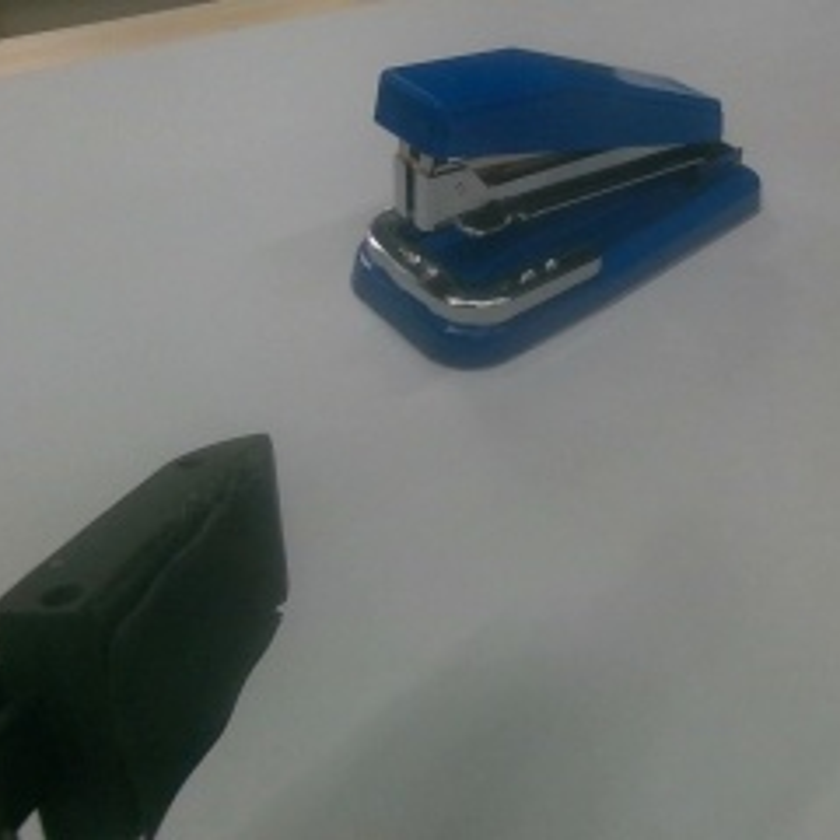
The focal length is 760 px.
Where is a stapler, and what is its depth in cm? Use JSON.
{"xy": [572, 176], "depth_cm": 20.7}
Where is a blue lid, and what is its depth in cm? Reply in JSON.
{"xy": [509, 99], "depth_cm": 17.1}
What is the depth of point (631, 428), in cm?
18.2
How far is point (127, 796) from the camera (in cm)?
6.1
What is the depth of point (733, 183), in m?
0.245
